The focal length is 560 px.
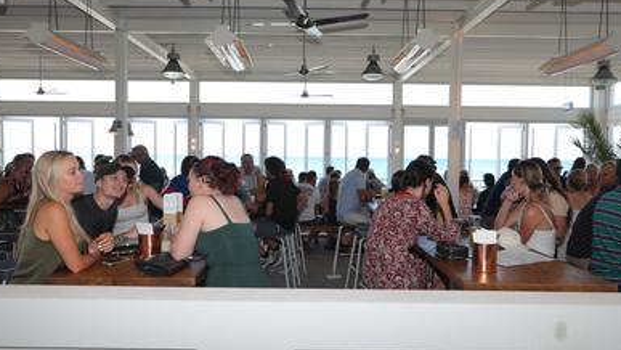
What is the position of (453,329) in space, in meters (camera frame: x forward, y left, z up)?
(1.35, -0.34, -0.37)

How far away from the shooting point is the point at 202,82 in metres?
14.6

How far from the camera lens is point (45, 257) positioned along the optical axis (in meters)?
2.74

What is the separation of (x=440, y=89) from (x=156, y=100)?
7.53m

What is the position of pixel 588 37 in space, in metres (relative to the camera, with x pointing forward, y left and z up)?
(9.39, -4.75, 2.35)

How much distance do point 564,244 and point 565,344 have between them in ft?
11.7

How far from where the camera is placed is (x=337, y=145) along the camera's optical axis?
15789mm

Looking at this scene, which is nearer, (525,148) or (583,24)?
(583,24)

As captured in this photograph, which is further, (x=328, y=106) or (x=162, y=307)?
(x=328, y=106)

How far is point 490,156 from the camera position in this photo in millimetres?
44519

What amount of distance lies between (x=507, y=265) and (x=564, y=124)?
1333 cm

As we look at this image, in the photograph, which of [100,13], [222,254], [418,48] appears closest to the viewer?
[222,254]

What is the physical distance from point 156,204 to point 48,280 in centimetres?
247

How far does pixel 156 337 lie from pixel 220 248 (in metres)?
1.46

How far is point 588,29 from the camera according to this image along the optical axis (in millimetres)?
8604

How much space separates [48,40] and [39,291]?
4.59 metres

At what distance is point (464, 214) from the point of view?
20.9 ft

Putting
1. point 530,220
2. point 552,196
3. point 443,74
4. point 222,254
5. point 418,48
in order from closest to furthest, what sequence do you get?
point 222,254 < point 530,220 < point 552,196 < point 418,48 < point 443,74

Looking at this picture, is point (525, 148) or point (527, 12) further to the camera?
point (525, 148)

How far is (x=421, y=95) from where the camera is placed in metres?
14.9

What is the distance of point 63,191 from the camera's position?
2810mm

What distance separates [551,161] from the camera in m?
7.14

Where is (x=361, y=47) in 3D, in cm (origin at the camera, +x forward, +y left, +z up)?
(1124, -105, 260)
